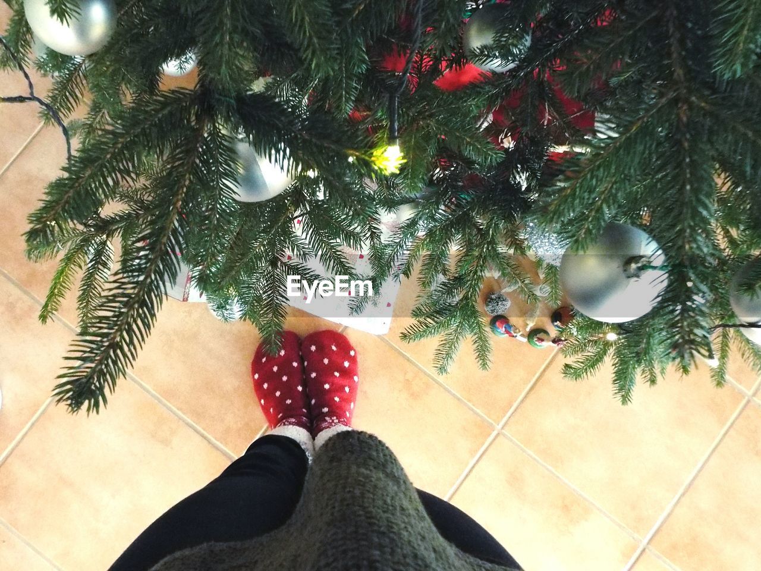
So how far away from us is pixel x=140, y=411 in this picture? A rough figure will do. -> 45 inches
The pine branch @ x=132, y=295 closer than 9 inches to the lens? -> No
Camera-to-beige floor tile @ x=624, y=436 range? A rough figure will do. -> 46 inches
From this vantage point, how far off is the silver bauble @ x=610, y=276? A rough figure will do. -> 21 inches
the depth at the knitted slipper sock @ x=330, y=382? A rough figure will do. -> 45 inches
